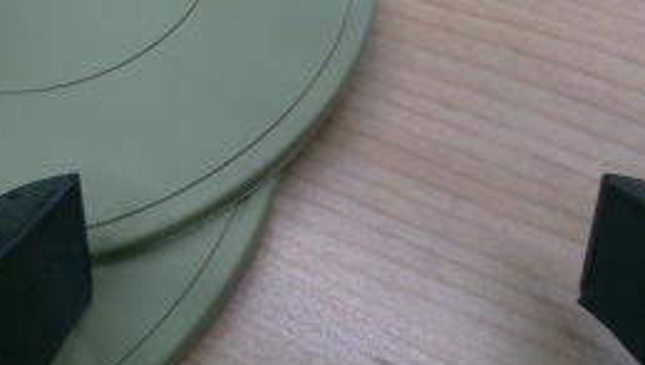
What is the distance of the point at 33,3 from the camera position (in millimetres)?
111

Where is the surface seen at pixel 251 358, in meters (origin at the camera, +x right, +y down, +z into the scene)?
(-0.013, 0.033, 0.101)

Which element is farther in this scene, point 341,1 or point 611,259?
point 341,1

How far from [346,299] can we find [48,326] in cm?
5.4

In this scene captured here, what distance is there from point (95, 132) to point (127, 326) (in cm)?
3.5

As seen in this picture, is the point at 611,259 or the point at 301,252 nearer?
the point at 611,259

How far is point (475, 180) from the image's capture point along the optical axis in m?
0.119

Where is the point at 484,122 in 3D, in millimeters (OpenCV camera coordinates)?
(37, -14, 126)

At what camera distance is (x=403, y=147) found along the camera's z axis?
123mm

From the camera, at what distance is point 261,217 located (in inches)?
4.14

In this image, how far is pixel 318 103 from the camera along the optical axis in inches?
4.12

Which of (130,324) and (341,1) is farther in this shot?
(341,1)

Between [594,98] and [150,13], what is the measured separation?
104mm

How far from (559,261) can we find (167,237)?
7.7cm

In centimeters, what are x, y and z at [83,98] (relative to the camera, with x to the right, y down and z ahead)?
(-4.5, -1.6, 9.8)

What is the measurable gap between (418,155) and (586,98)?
1.75 inches

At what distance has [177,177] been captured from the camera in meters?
0.102

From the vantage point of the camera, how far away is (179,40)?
116mm

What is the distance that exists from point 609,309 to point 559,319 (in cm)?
2.5

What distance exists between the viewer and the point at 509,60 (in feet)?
0.443

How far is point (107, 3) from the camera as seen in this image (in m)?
0.111
